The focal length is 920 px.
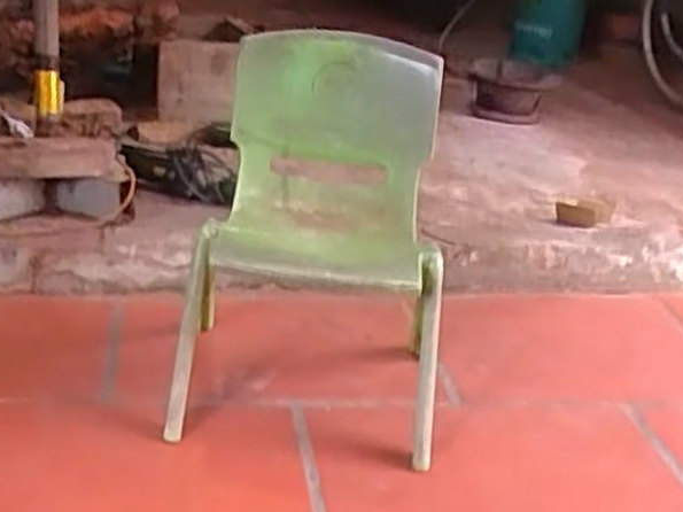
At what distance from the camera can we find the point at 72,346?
1441mm

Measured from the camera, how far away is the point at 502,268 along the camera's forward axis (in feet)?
5.828

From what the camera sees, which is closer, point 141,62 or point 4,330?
point 4,330

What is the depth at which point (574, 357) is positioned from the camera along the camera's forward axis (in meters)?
1.566

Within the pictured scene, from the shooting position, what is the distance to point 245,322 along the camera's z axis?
152.0cm

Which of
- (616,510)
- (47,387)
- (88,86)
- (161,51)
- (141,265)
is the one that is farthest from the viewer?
(88,86)

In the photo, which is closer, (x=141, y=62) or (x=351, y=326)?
(x=351, y=326)

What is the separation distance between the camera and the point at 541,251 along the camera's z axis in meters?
1.773

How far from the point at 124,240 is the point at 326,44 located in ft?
1.679

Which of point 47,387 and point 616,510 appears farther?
point 47,387

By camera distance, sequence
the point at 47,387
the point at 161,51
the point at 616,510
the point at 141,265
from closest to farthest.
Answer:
the point at 616,510 → the point at 47,387 → the point at 141,265 → the point at 161,51

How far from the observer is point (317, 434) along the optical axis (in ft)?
4.122

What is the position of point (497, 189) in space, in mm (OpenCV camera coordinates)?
(381, -161, 2255)

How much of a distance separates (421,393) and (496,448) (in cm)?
14.8

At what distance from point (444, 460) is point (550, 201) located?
1.026 m

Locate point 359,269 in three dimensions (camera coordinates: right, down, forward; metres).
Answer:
(0.022, 0.016, 1.108)

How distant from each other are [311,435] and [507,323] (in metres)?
0.549

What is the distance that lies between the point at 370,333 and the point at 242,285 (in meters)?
0.241

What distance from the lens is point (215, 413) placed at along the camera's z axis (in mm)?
1267

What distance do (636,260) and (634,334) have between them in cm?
26.4

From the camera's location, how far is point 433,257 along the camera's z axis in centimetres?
118.6

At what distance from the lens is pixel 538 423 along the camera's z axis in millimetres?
1353

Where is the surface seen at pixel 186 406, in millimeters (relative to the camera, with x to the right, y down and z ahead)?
(-213, 207, 1257)
